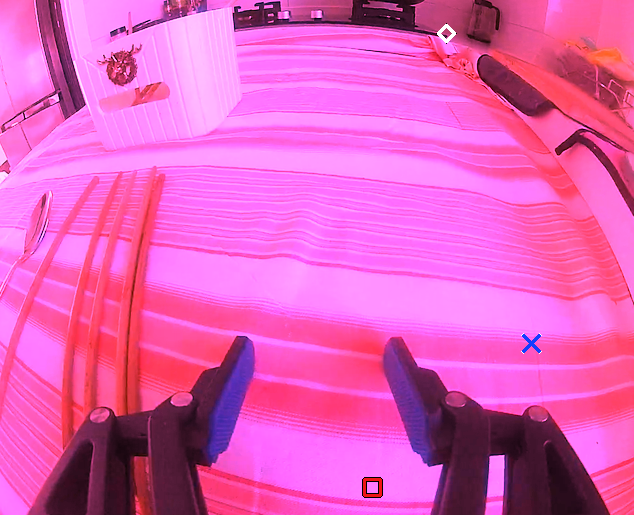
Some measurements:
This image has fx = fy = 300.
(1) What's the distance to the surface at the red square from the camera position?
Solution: 0.085 meters.
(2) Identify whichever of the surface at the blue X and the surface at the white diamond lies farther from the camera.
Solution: The surface at the white diamond.
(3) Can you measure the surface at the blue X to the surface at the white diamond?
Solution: 1.127 meters.
